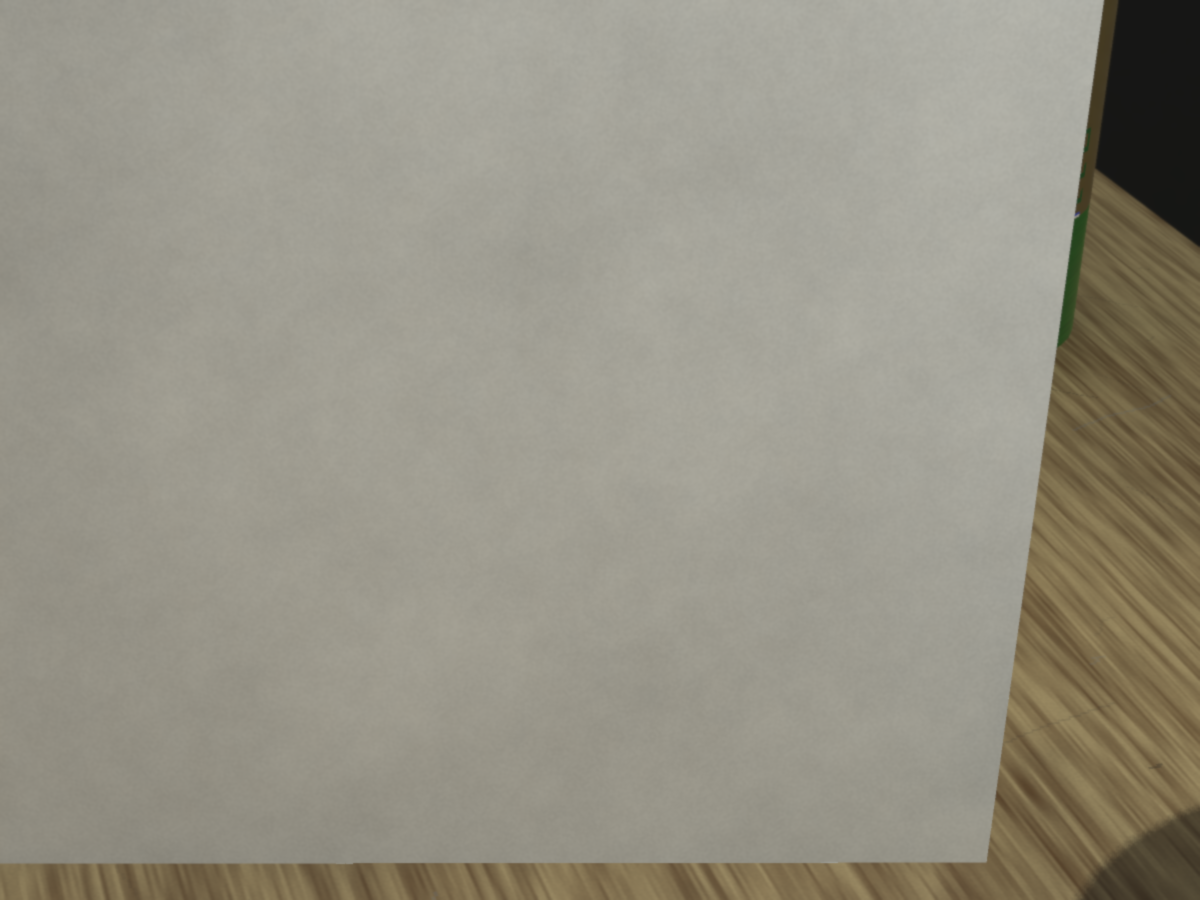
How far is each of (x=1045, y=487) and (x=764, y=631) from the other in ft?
0.65

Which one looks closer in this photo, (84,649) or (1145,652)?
(84,649)

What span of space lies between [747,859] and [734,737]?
0.03 metres

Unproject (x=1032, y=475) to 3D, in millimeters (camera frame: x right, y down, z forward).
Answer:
(81, 5, 495)

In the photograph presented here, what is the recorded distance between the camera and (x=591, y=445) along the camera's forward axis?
0.49 metres

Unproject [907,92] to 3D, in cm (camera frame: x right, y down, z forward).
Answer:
(5.3, -6.2, 45.9)

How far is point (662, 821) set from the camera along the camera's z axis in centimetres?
52.4

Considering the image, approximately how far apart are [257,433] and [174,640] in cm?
4.6

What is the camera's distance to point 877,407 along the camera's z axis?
48.6cm

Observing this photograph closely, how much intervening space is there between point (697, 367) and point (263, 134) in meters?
0.09

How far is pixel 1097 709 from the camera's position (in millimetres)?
589

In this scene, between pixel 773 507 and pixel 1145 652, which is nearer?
pixel 773 507

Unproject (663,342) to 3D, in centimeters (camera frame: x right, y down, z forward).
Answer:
(1.1, -1.9, 47.8)

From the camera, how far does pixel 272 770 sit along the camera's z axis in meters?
0.51

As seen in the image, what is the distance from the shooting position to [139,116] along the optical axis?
17.79 inches

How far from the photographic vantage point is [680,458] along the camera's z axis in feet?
1.60

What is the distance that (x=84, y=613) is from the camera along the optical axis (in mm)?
494

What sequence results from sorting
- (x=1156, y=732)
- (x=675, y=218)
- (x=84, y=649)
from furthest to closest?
1. (x=1156, y=732)
2. (x=84, y=649)
3. (x=675, y=218)

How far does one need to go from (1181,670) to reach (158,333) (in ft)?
0.85

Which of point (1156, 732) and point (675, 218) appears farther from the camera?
point (1156, 732)

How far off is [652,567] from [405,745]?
6.1 centimetres

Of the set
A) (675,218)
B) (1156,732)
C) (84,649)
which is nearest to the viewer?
(675,218)

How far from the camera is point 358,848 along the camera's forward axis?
0.52m
